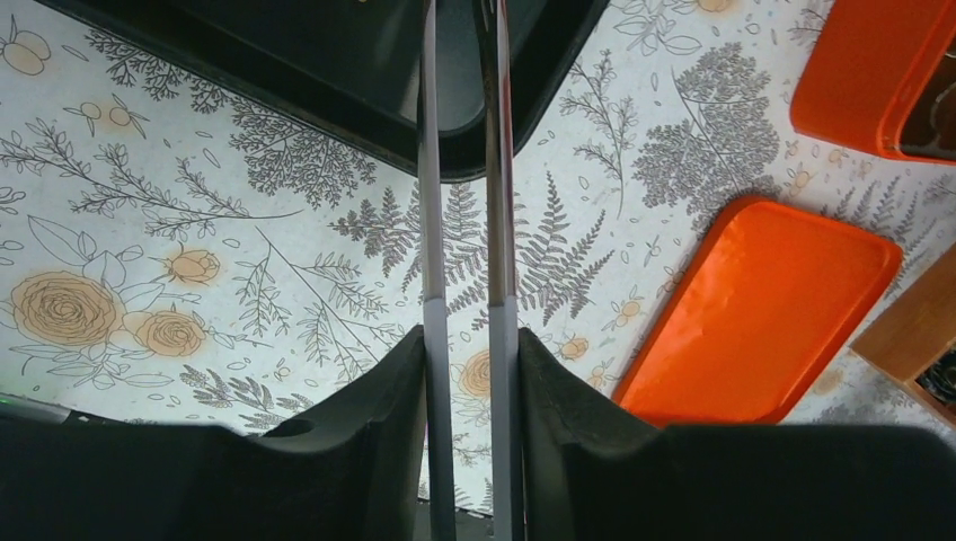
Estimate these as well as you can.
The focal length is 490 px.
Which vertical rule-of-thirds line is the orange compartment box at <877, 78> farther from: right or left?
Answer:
left
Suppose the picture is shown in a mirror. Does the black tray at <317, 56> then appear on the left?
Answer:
no
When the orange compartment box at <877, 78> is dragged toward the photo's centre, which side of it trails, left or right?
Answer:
right
